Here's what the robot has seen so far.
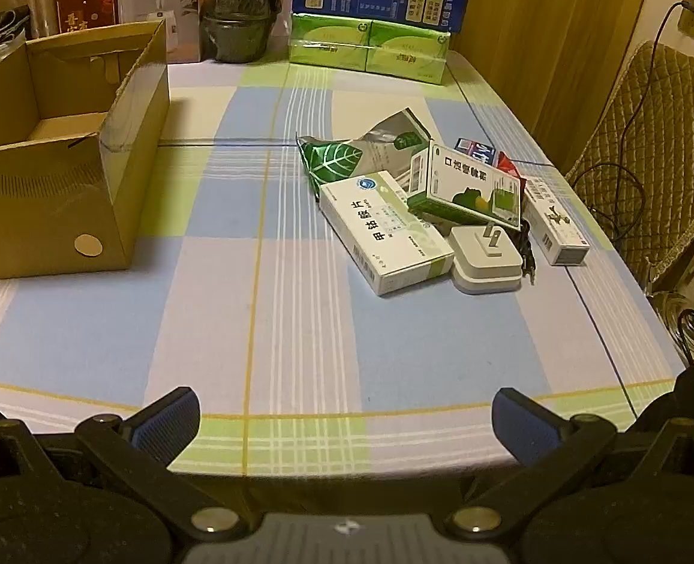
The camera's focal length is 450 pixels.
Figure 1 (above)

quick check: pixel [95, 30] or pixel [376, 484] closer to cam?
pixel [376, 484]
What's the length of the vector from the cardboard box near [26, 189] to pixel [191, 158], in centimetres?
approximately 23.3 cm
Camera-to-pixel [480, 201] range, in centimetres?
approximately 39.2 cm
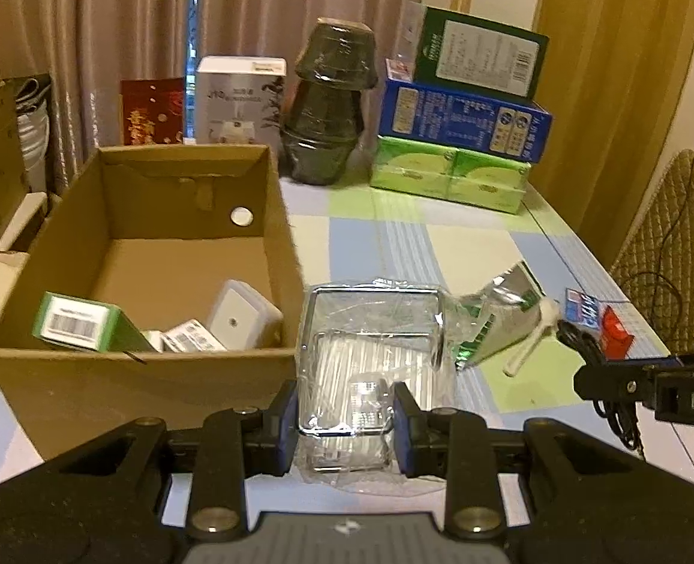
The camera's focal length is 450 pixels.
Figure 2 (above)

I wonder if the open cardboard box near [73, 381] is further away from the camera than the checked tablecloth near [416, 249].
nope
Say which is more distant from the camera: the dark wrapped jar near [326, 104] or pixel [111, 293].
the dark wrapped jar near [326, 104]
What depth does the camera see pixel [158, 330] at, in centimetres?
approximately 42.6 cm
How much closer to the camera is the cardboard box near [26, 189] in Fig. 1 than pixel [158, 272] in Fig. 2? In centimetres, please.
23.1 cm
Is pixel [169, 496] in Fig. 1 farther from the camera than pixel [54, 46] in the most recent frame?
nope
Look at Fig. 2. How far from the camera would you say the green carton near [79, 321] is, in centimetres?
approximately 23.0 cm
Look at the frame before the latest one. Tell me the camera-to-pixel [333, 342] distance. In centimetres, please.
approximately 32.6 cm
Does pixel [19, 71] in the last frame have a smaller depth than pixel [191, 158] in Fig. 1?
nope
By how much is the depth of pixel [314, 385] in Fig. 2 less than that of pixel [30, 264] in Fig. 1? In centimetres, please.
15.6 cm
